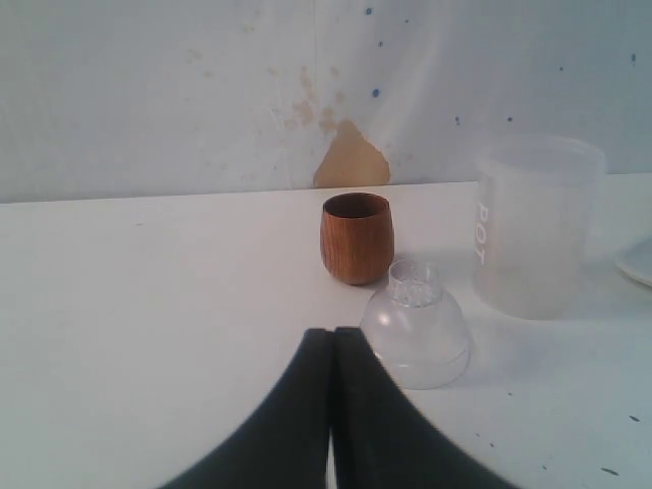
quick check: the brown wooden cup at (357,237) or the frosted translucent cup at (532,227) closer to cam?
the frosted translucent cup
Length of the straight line joining the brown wooden cup at (357,237) and the frosted translucent cup at (532,227)?
about 152 mm
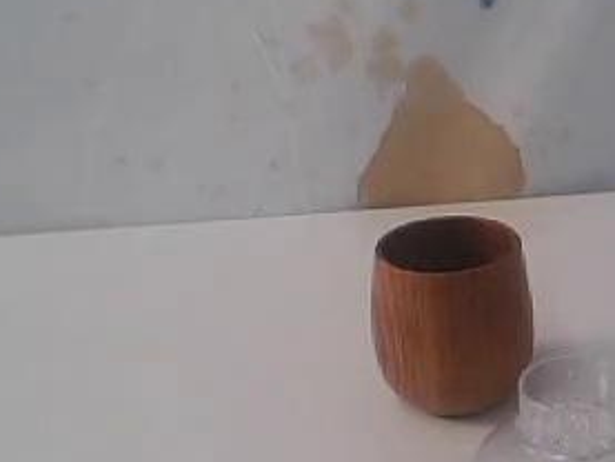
quick check: the spot at pixel (593,236) or the brown wooden cup at (456,312) closer to cam?
the brown wooden cup at (456,312)
Length of the straight line joining the brown wooden cup at (456,312) and the spot at pixel (229,54)?
about 321 mm
